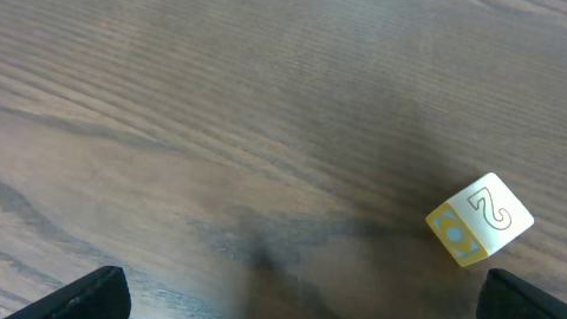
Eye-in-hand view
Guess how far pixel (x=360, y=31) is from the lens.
It's 10.1 in away.
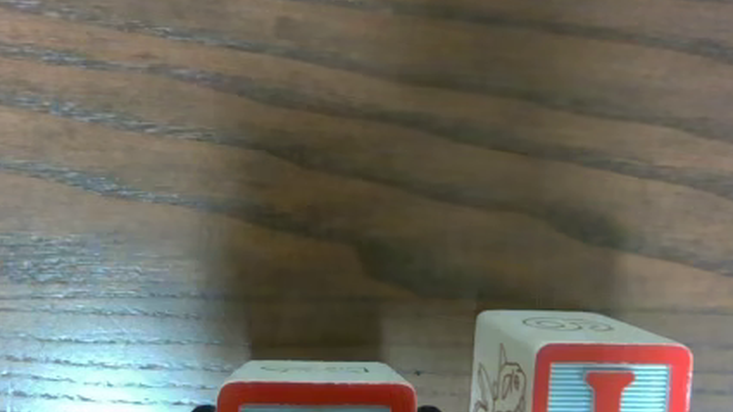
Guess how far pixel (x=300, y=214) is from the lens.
It's 4.8 in away.
